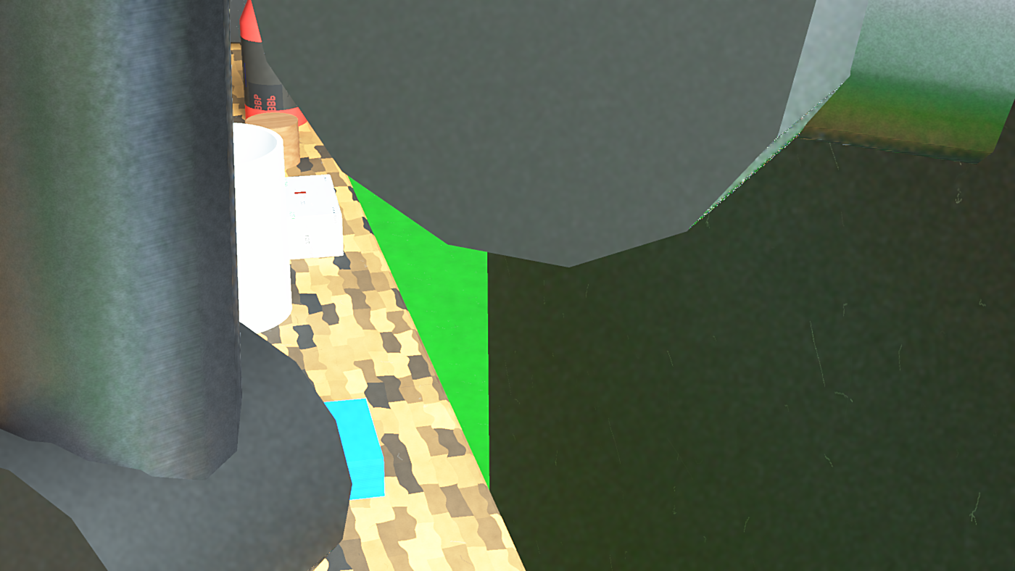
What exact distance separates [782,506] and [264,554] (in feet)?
2.009

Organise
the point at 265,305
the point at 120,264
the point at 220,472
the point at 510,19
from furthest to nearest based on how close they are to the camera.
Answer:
the point at 265,305 > the point at 220,472 > the point at 120,264 > the point at 510,19

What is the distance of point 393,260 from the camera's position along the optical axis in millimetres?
3440

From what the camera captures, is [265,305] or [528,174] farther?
[265,305]

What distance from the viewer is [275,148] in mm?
1044

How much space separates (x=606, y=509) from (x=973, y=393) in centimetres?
73.2

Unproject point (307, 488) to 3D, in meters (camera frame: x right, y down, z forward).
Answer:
(-0.067, 0.068, 0.622)

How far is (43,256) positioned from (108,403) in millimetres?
50

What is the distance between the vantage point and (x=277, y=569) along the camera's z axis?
2.018 feet

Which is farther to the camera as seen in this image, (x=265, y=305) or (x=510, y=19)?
(x=265, y=305)

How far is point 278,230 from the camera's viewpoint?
41.54 inches

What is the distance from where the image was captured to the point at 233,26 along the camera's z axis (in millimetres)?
1584

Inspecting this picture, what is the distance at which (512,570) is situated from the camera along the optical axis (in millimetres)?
831

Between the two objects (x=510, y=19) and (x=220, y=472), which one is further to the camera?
(x=220, y=472)

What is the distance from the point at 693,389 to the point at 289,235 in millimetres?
328

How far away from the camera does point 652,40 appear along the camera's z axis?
301mm

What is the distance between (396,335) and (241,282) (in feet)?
0.303

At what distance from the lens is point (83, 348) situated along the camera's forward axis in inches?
21.55

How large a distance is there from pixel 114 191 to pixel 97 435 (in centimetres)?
7.8

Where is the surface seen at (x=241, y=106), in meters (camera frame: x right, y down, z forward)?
(-0.206, -0.139, 1.443)

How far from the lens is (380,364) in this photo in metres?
1.024

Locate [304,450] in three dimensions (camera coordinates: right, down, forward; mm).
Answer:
(-68, 55, 622)

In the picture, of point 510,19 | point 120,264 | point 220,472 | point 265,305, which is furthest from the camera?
point 265,305
